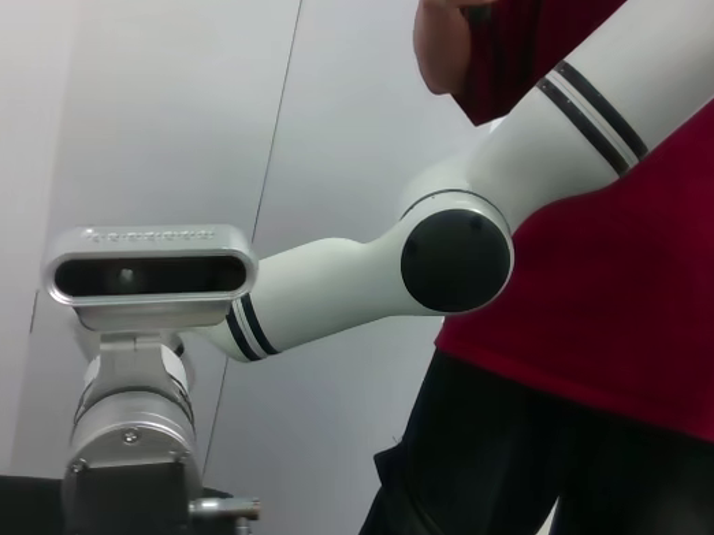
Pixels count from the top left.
### what is distance between the spot at pixel (494,472) and the spot at pixel (620,132)
[inches] Leave out the unit.
18.0

### The spot at pixel (99,103) closer than the spot at pixel (605,49)?
No.

### Need the farther of the spot at pixel (11,132) and the spot at pixel (378,89) from the camera.
spot at pixel (378,89)

### Who's closer to the camera, the spot at pixel (494,472) or the spot at pixel (620,132)?
spot at pixel (620,132)

### What's the depth of the spot at pixel (129,63) in this frame? [inches] Leave out the unit.
31.4

